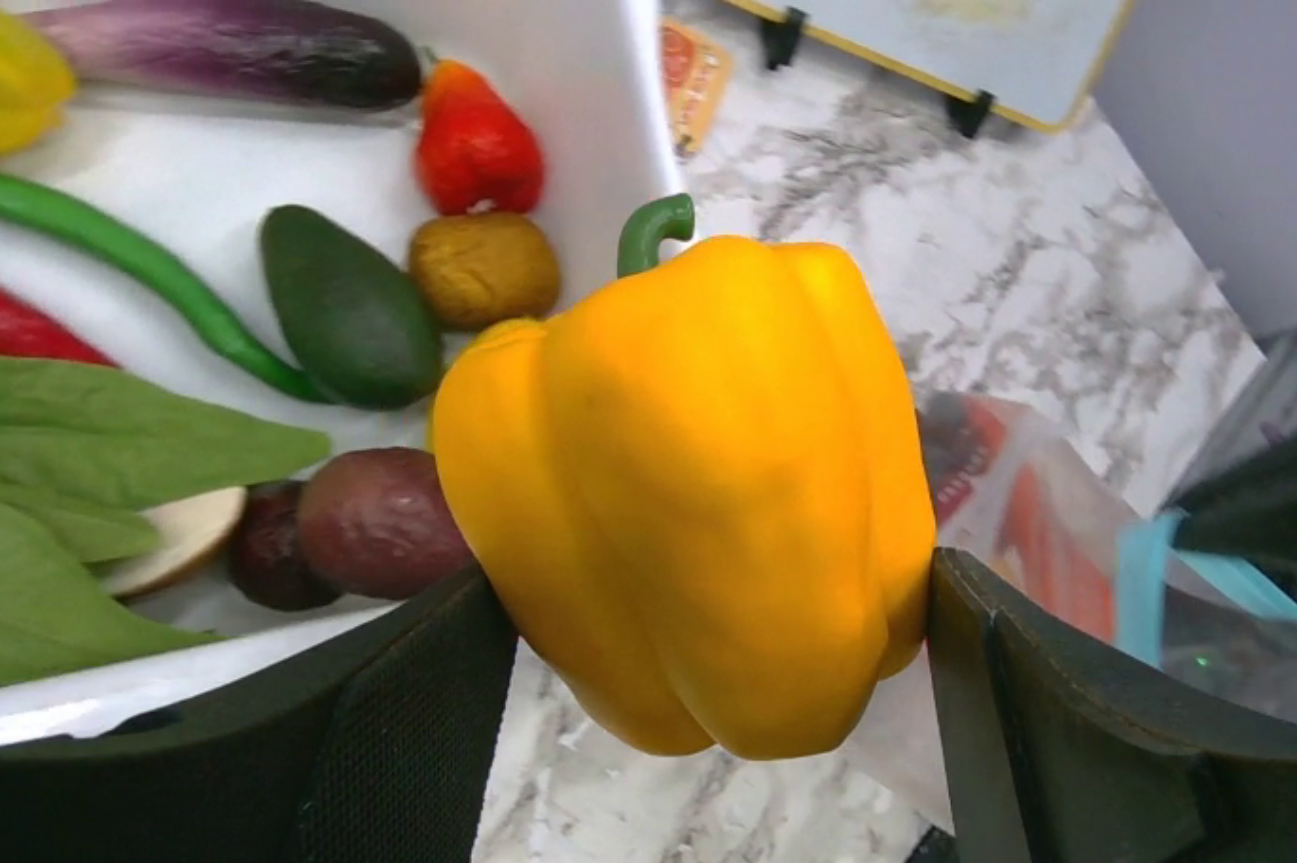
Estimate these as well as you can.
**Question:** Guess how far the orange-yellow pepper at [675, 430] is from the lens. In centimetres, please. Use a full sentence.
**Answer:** Seen from the camera, the orange-yellow pepper at [675, 430] lies at a depth of 10.4 centimetres.

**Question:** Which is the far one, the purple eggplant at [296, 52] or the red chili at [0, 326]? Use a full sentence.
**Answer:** Of the purple eggplant at [296, 52] and the red chili at [0, 326], the more remote from the camera is the purple eggplant.

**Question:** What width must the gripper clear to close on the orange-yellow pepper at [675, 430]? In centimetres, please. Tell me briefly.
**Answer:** In reality, the orange-yellow pepper at [675, 430] is 7.4 centimetres wide.

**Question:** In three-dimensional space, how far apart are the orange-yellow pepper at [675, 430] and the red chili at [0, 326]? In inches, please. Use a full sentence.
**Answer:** The direct distance between the orange-yellow pepper at [675, 430] and the red chili at [0, 326] works out to 12.8 inches.

